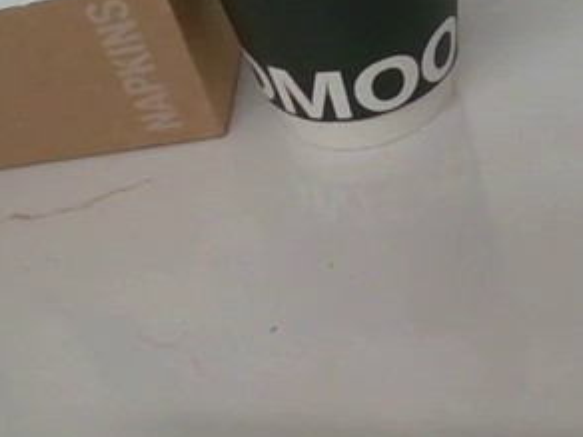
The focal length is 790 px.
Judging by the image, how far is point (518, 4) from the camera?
0.28m

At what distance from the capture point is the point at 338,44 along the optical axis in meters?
0.22

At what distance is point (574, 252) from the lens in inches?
7.86

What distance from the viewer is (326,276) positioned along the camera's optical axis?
21.5cm

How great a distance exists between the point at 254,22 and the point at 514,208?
8.9 centimetres

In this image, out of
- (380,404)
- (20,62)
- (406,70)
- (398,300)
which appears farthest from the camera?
(20,62)

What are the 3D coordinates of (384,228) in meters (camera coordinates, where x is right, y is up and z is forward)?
(0.027, -0.003, 0.223)

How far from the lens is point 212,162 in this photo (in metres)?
0.26

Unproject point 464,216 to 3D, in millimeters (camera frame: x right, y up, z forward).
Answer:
(49, 1, 218)

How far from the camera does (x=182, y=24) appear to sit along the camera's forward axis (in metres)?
0.24

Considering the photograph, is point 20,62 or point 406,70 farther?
point 20,62

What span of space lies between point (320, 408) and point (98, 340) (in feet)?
0.23

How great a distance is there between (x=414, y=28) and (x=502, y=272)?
0.237ft

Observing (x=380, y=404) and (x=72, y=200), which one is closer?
(x=380, y=404)

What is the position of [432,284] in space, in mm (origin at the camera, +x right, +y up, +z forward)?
(37, -17, 204)

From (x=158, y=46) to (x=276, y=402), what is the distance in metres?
0.12

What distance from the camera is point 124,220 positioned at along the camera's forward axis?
25.3cm

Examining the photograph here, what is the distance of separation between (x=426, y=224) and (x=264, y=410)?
70 millimetres

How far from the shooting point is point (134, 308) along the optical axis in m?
0.23

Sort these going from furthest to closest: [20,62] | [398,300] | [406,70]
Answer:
[20,62] > [406,70] > [398,300]

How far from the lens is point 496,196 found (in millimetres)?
221

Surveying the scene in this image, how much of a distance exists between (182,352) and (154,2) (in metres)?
0.10
